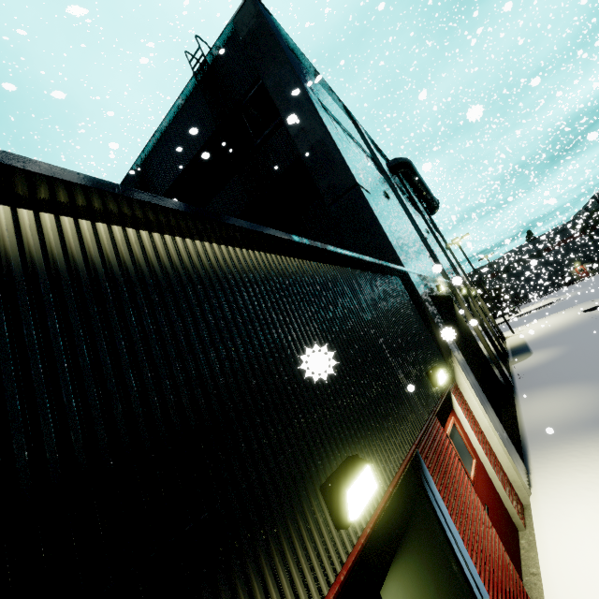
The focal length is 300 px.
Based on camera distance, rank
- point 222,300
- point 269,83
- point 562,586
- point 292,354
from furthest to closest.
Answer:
point 269,83, point 562,586, point 292,354, point 222,300

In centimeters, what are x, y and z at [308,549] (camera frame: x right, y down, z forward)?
(5, 146, 174)

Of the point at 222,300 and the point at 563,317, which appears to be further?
the point at 563,317

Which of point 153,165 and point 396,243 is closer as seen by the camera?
point 396,243

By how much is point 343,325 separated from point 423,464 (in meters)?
1.81

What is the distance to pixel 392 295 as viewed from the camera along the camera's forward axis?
18.9 ft

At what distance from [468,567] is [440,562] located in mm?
516

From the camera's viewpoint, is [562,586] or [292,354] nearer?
[292,354]

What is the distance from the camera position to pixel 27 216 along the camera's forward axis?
1448 mm

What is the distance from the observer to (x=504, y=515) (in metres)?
4.92

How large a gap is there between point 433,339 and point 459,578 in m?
4.20

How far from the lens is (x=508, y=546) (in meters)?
4.43

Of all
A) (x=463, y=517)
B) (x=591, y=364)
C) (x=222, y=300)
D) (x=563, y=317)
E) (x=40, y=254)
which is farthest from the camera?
(x=563, y=317)

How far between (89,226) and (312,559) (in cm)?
228

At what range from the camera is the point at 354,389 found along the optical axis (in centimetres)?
299

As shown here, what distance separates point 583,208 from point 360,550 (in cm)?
11123

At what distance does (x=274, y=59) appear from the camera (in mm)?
8805

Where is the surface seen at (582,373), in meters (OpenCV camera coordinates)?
(9.90, 2.60, 10.47)

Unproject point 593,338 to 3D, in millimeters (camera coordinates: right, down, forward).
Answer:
(13990, 1846, 14234)

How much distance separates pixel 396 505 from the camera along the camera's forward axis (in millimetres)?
2818

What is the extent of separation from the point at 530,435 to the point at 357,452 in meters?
8.00

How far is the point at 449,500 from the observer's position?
3428 millimetres

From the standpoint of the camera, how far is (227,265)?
2.42m
